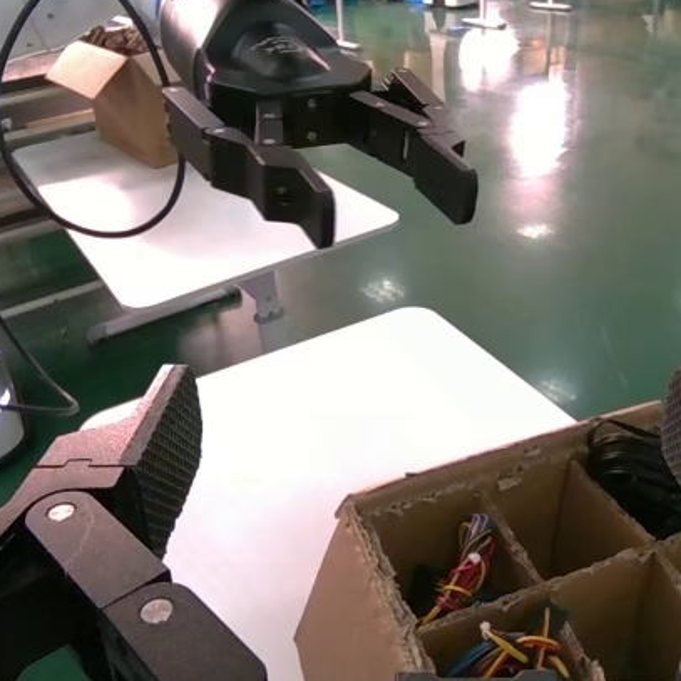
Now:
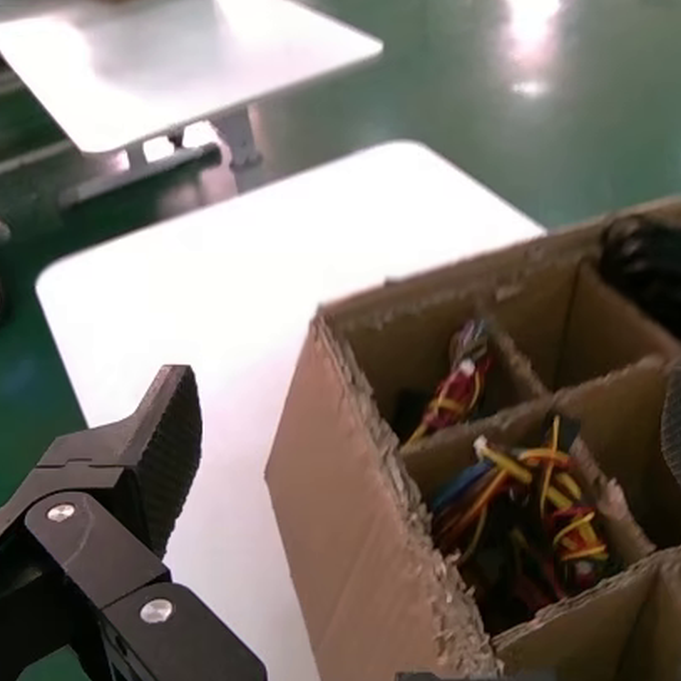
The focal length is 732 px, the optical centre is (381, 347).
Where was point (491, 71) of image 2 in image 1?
[496, 224]
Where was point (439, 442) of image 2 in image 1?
[451, 622]
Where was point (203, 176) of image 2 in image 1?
[223, 316]
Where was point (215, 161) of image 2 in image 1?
[235, 302]
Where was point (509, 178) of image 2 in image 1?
[512, 326]
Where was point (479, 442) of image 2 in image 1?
[484, 626]
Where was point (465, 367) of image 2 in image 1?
[473, 556]
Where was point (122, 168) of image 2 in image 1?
[148, 307]
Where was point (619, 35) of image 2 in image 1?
[614, 195]
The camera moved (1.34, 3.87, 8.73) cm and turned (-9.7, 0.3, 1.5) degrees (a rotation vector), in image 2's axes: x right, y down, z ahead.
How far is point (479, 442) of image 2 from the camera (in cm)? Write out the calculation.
Match in image 1: (484, 626)
Lens distortion: small
With the camera's turn undone = (484, 626) rotated by (9.7, -0.3, -1.5) degrees = (481, 489)
Disparity in y = 489 − 442 = 47 px
Pixels from centre = 489 − 347 = 142 px
Depth = (focal length × move down − pixels from centre × move ahead) / disparity = (732 × 3.87 − 142 × 8.73) / 47 = (2832.84 − 1239.66) / 47 = 1593.18 / 47 = 33.9 cm
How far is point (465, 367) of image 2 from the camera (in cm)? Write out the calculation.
Match in image 1: (473, 556)
Lens distortion: small
With the camera's turn undone = (473, 556) rotated by (9.7, -0.3, -1.5) degrees = (470, 425)
Disparity in y = 425 − 367 = 58 px
Pixels from centre = 425 − 347 = 78 px
Depth = (focal length × move down − pixels from centre × move ahead) / disparity = (732 × 3.87 − 78 × 8.73) / 58 = (2832.84 − 680.94) / 58 = 2151.9 / 58 = 37.1 cm
